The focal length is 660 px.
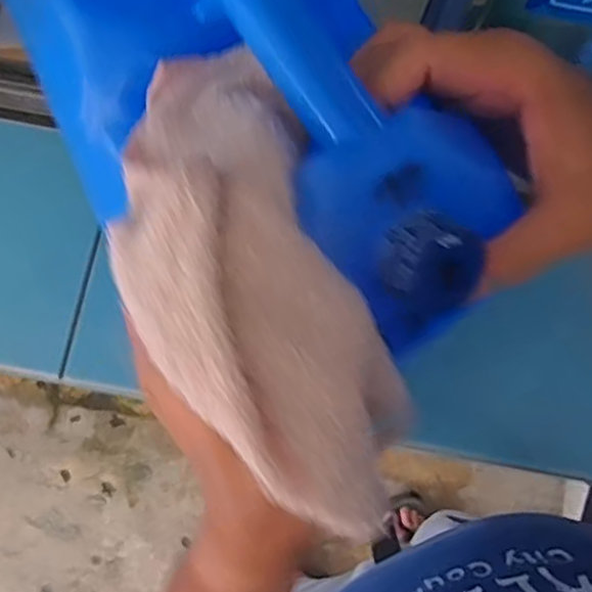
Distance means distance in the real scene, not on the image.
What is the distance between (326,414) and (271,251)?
6.3 centimetres

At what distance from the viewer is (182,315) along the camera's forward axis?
9.40 inches

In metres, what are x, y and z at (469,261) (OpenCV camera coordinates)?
(0.066, -0.013, 0.257)

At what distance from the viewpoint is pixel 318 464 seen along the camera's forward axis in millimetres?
246

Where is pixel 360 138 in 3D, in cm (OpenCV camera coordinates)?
(2.4, -6.0, 25.3)

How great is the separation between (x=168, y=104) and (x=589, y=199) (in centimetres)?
19.3

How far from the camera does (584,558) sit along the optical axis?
1.299 ft

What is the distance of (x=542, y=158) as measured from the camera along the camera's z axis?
0.292m

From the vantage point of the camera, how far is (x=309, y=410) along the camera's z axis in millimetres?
244

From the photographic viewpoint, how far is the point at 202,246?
0.235 meters

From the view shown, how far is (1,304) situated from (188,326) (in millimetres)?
616

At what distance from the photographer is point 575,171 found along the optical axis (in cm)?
29.2

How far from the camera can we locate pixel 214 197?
24.4cm

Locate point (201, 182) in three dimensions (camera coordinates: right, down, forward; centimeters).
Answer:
(-3.5, -4.2, 24.1)

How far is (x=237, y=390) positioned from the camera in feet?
0.775
